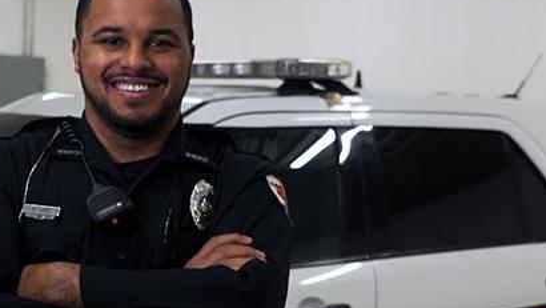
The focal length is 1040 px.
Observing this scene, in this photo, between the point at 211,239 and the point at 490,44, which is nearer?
the point at 211,239

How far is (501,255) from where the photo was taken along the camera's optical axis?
3.07 m

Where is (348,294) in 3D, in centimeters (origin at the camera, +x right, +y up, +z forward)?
(20, -37, 271)

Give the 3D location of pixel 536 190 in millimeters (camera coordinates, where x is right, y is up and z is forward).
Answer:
(823, -113, 3275)

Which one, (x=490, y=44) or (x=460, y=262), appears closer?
(x=460, y=262)

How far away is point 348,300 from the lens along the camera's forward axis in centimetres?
271

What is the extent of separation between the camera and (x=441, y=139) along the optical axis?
10.4 ft

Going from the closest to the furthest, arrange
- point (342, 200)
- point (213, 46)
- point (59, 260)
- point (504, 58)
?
1. point (59, 260)
2. point (342, 200)
3. point (504, 58)
4. point (213, 46)

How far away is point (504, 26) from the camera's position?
6.52m

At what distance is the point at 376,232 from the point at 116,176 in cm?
128

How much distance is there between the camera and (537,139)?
3.35m

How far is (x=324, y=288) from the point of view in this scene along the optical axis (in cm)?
268

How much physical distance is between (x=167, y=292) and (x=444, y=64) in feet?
18.0

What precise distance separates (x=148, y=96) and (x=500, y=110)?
1862 mm

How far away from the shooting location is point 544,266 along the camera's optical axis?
10.3 feet

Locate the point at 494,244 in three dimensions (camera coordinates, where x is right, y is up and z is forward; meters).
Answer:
(0.66, -0.27, 3.10)

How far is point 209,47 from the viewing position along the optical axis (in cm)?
922

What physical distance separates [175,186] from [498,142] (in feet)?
5.78

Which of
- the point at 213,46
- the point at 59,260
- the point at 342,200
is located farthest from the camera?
the point at 213,46

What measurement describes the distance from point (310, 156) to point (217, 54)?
251 inches

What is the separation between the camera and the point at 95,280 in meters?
1.58

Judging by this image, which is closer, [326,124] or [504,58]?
[326,124]

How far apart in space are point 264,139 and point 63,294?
4.32 feet
